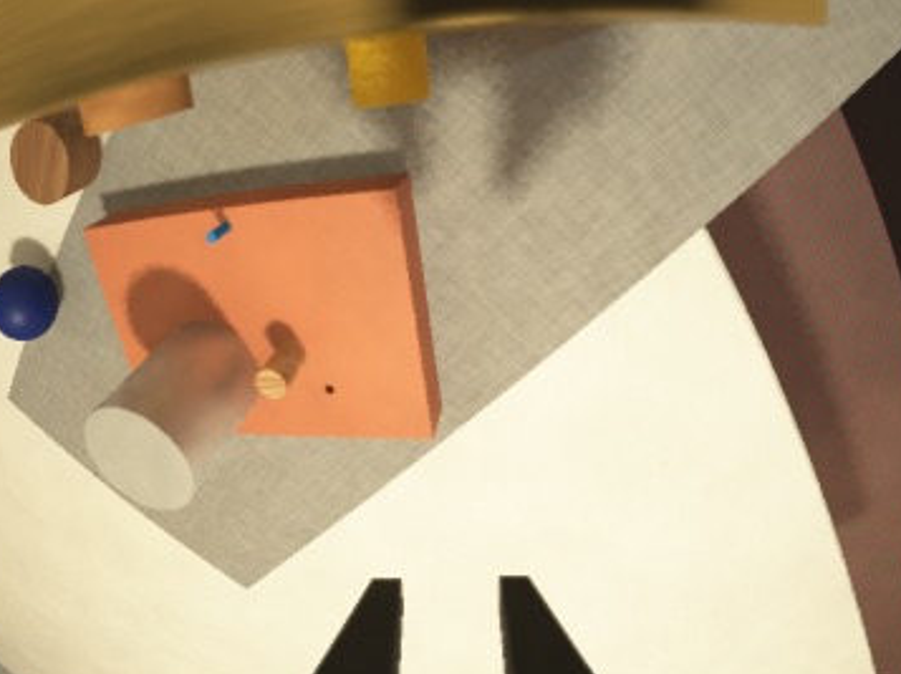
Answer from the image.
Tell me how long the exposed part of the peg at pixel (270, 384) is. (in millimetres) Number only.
24

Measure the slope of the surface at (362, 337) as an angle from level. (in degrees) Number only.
0

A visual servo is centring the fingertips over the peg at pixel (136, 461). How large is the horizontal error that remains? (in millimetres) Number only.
127

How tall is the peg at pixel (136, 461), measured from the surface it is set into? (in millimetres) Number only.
66

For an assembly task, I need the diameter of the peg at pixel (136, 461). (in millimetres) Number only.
49

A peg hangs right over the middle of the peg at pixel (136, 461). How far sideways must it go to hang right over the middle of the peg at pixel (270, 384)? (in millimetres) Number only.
43

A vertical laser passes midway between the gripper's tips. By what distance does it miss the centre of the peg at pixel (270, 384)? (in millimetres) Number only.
84

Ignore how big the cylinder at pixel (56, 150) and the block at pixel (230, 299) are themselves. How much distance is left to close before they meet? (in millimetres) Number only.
18

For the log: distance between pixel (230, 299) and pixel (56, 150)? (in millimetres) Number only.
105

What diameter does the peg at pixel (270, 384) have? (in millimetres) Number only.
13

